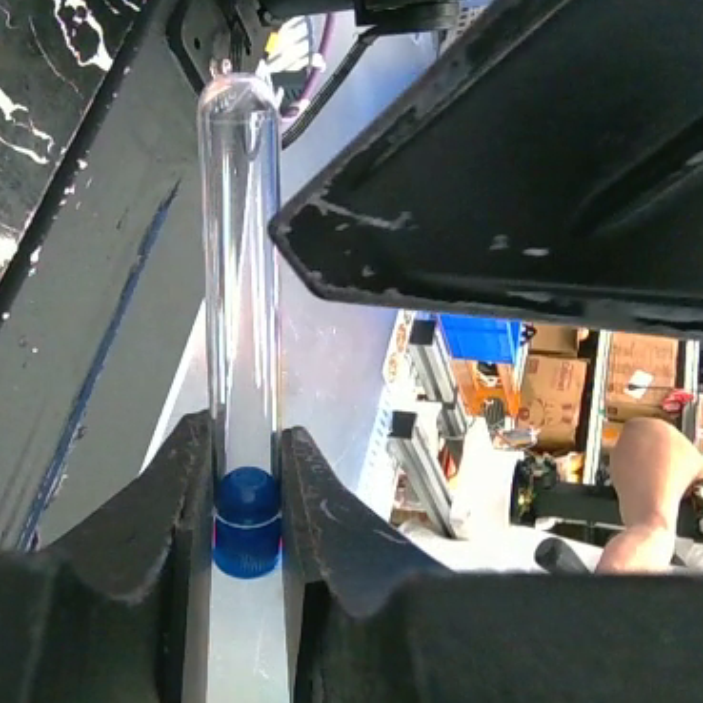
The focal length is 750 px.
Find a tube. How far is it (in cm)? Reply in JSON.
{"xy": [235, 119], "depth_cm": 10.5}
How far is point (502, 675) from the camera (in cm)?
3.6
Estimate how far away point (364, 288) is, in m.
0.09
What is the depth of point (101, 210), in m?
0.34
